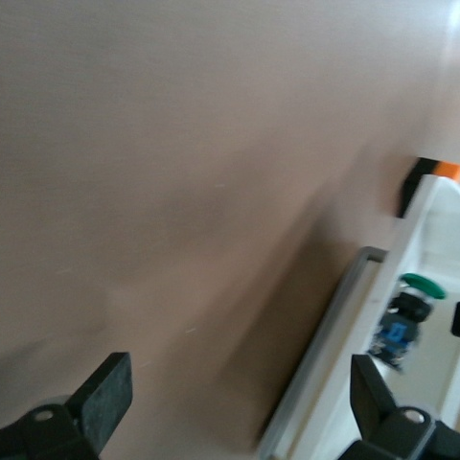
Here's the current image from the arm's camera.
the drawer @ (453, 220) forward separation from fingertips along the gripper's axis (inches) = 7.0
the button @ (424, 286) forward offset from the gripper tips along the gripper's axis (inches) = 5.8
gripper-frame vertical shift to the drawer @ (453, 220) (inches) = 2.3 up
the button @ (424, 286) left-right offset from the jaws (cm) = 14.3 to the right
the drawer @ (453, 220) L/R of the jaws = right
